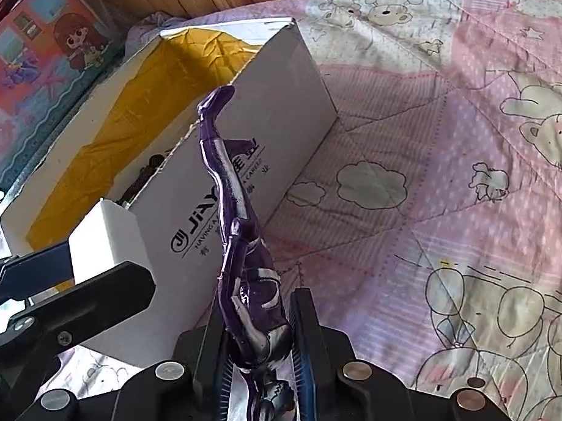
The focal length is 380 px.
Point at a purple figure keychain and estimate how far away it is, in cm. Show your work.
Position in the image: (249, 288)
Edges: (219, 278), (273, 267)
Apparent size = √((273 - 219)² + (278 - 267)²) = 55 px
True size ≈ 1.6 cm
Depth = focal length × true size / apparent size = 380 × 1.6 / 55 = 11.1 cm
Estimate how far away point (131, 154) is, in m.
0.453
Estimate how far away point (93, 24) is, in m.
0.799
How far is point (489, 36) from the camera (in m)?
0.340
